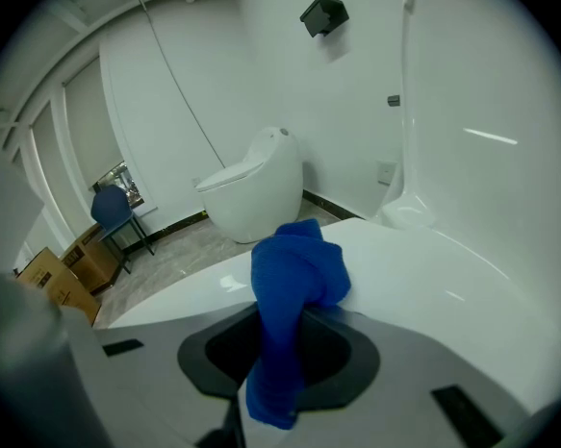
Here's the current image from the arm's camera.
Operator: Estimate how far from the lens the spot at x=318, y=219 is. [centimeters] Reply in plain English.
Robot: Looks like 96.4 cm.
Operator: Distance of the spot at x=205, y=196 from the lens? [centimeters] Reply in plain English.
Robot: Depth: 71.6 cm.
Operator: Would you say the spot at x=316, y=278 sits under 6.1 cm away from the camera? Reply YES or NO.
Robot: NO.
